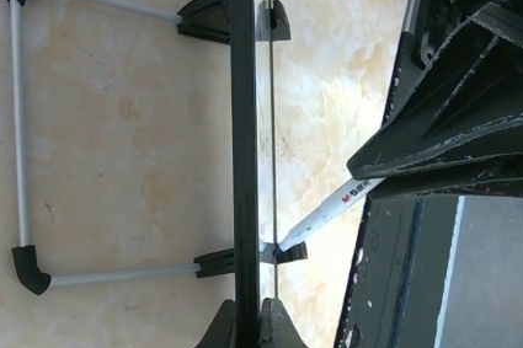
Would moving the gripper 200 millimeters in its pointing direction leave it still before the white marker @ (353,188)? No.
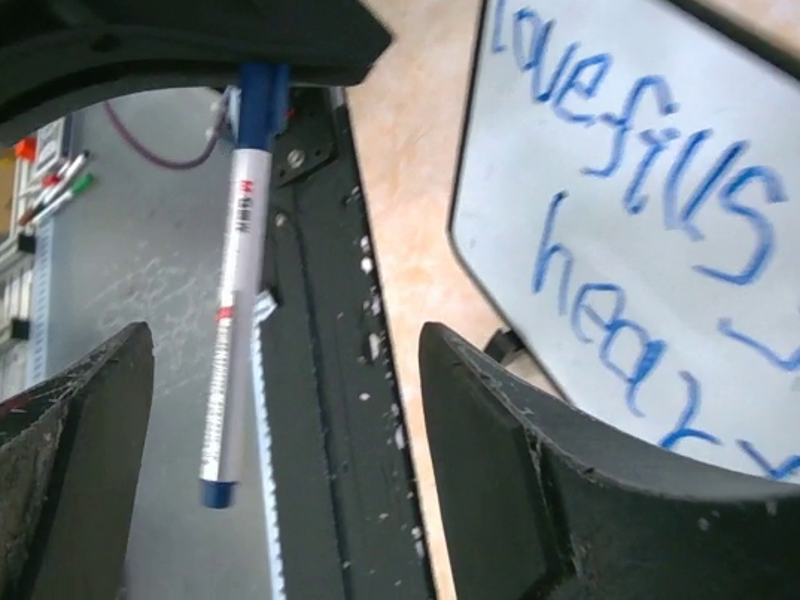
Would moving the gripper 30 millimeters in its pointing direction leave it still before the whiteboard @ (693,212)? Yes.
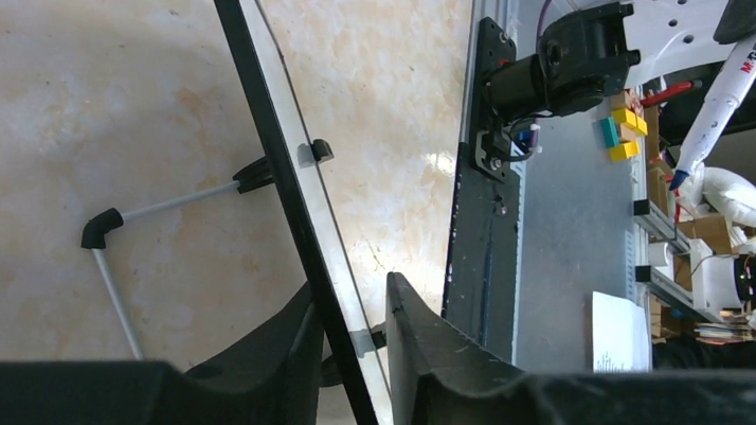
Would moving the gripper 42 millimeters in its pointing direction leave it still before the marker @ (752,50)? Yes.
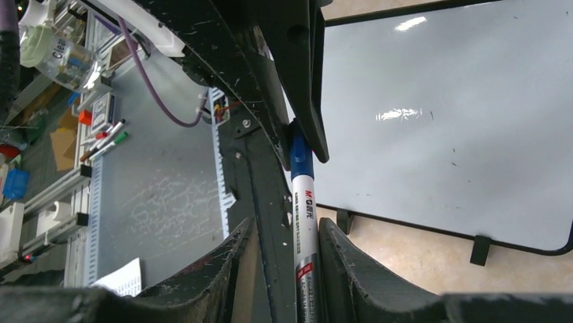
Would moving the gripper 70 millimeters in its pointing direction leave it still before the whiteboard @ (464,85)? Yes.
